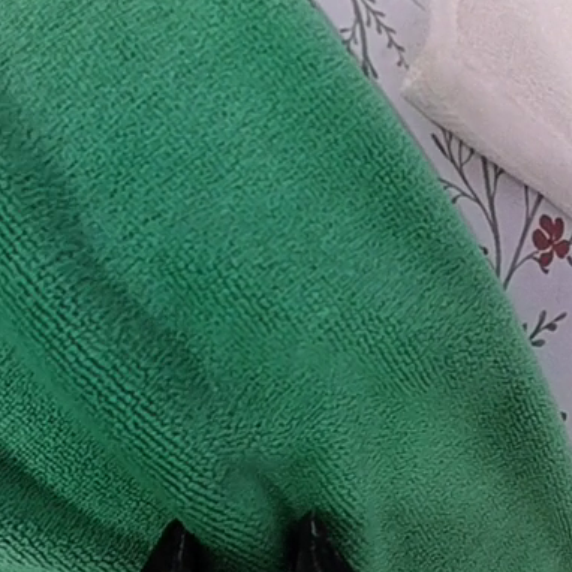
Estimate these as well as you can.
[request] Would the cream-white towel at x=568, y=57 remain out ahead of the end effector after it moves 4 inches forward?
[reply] No.
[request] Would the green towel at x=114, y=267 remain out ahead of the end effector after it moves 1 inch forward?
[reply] No.
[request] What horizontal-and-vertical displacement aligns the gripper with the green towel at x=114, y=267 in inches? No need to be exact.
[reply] Left by 1 inch / up by 2 inches.
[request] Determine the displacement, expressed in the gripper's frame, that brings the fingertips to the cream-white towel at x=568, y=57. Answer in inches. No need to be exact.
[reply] It's 3 inches right, 4 inches up and 2 inches forward in the gripper's frame.
